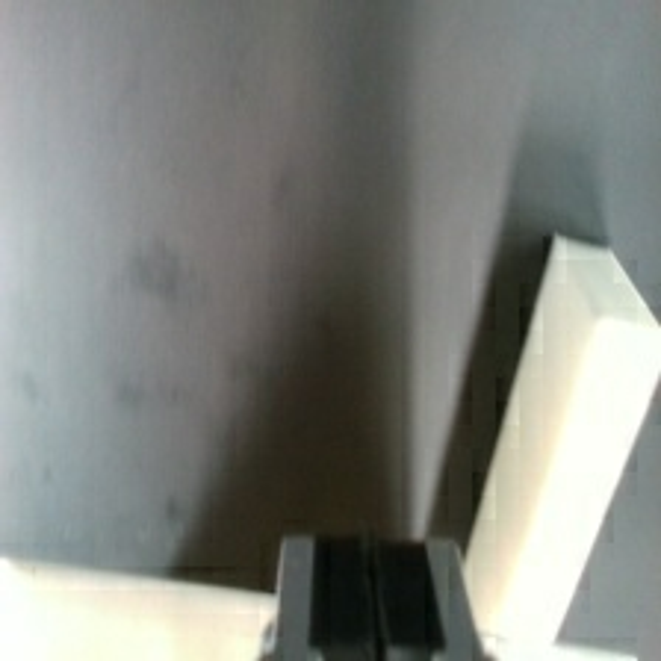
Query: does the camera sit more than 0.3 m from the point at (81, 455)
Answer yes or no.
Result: no
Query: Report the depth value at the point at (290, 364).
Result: ~0.161 m
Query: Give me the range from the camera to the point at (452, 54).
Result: ~0.131 m
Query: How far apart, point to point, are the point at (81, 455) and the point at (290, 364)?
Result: ~0.079 m
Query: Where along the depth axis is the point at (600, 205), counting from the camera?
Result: ~0.148 m
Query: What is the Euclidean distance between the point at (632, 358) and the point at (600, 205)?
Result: ~0.032 m
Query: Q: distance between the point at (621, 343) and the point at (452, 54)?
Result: ~0.064 m
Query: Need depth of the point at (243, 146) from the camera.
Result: ~0.136 m
